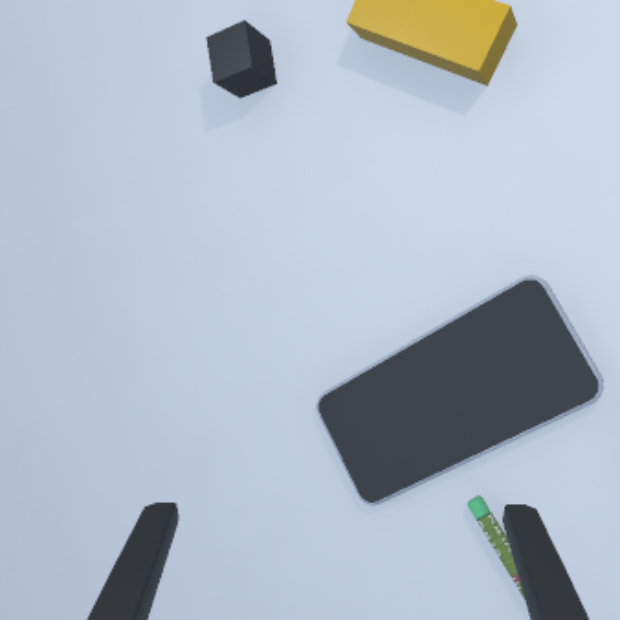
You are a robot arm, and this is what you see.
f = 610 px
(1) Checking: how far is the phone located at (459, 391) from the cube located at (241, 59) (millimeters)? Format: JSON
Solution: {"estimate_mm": 222}
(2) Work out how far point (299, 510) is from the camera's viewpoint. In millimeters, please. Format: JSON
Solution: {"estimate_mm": 365}
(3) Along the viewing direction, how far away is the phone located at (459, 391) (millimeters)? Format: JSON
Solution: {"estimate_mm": 312}
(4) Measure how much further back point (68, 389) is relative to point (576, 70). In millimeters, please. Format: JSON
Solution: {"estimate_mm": 160}
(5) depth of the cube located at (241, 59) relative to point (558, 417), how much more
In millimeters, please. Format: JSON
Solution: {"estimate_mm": 70}
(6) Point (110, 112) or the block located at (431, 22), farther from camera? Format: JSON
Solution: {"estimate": "point (110, 112)"}
